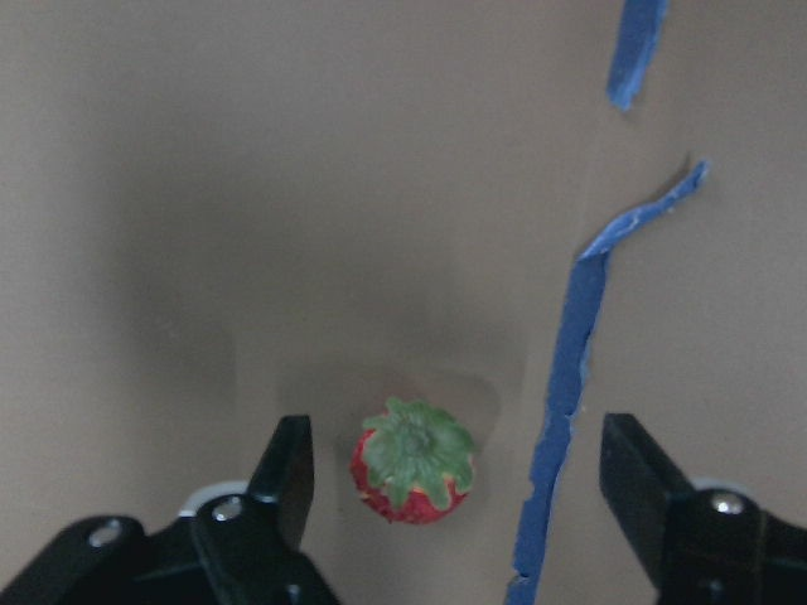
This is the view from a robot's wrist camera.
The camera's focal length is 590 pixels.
- Q: how far are the fingertips from the strawberry at (412, 463), in m?
- 0.013 metres
